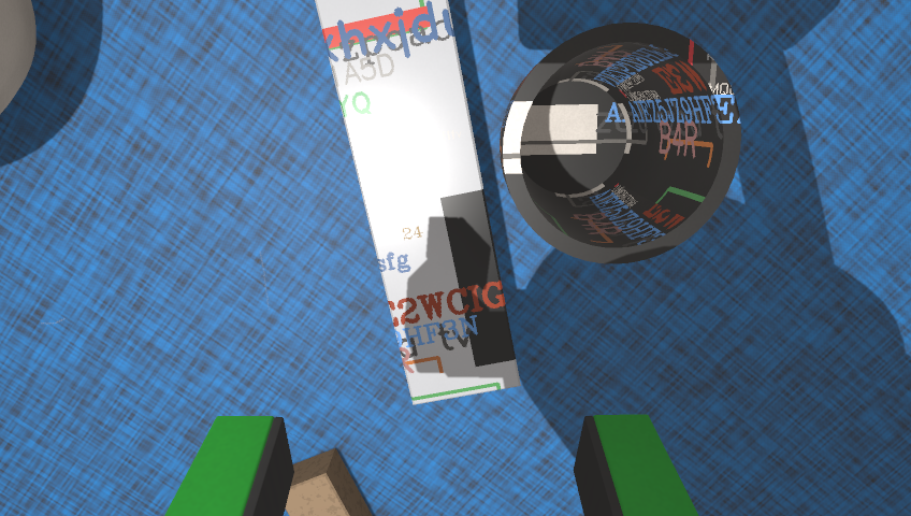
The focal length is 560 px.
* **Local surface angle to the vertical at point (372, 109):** 90°
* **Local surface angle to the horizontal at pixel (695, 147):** 88°
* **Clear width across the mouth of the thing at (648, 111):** 54 mm
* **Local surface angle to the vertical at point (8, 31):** 21°
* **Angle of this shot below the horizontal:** 76°
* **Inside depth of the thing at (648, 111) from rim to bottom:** 71 mm
